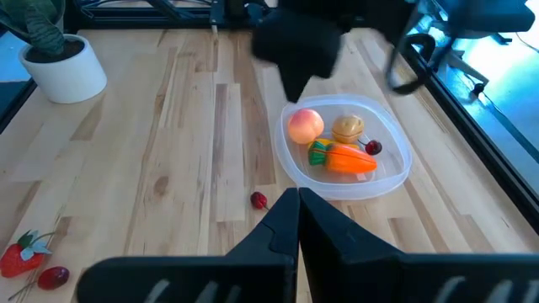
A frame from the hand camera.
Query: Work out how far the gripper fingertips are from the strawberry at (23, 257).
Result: 32.0 centimeters
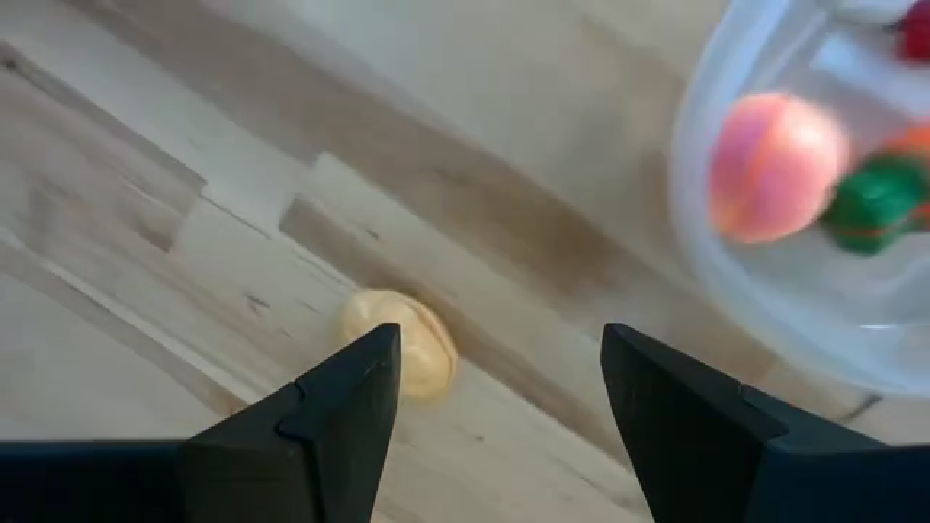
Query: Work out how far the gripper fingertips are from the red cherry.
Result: 22.1 centimeters
